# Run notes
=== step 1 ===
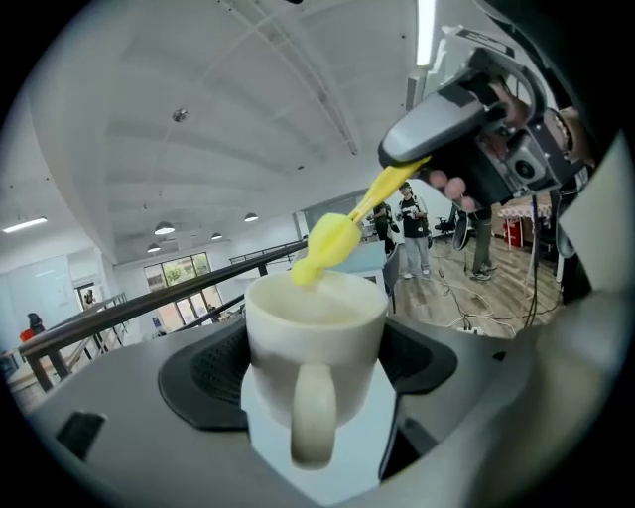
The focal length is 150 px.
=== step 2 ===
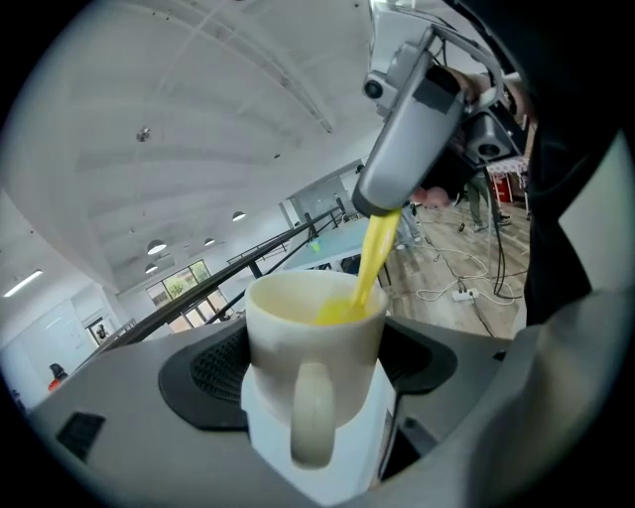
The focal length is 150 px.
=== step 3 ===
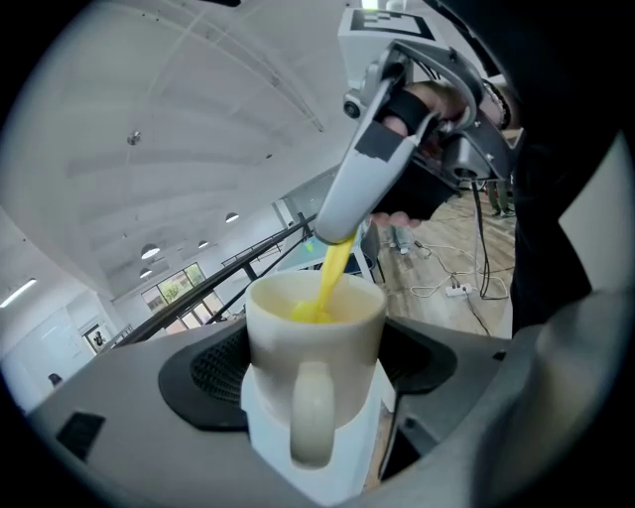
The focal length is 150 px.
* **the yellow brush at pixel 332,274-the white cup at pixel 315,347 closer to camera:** The white cup.
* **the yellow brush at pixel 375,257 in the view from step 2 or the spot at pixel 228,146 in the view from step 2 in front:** The yellow brush at pixel 375,257 in the view from step 2.
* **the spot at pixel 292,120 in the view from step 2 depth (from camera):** 3.2 meters.
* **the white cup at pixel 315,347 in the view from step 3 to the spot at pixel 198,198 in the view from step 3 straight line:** 6.2 meters.
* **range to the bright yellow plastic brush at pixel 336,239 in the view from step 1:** 0.1 meters.
